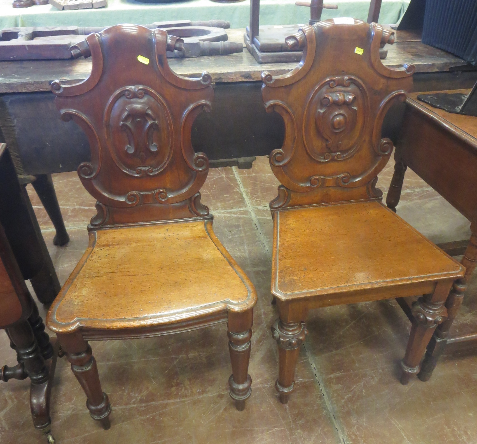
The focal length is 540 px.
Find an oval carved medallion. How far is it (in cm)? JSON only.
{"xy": [139, 131], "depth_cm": 120.0}
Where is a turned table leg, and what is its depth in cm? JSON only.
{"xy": [33, 372], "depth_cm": 121.7}
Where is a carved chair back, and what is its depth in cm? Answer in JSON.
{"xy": [138, 127], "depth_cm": 119.8}
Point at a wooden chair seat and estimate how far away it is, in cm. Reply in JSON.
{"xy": [152, 280], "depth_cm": 113.8}
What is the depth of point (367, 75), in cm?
122.1
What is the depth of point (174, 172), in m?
1.27
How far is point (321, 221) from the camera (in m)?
1.29
